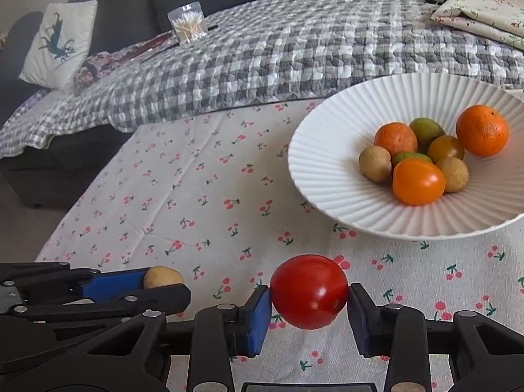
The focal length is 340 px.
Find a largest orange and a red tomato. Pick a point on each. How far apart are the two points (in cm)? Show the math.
Largest orange: pixel (481, 128), depth ≈ 22.3 cm
Red tomato: pixel (308, 289), depth ≈ 12.8 cm
Offset in the image plane ≈ 15.8 cm
Depth offset = 22.3 − 12.8 = 9.5 cm
Straight-line distance = √(offset in the image plane² + depth offset²) = √(15.8² + 9.5²) = 18.4 cm
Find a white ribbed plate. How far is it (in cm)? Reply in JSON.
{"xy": [509, 183], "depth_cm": 21.2}
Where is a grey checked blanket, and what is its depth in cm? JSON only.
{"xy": [310, 44], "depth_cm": 40.4}
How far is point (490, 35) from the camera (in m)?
0.328
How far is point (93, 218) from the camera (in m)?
0.357
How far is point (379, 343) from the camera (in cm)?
9.3
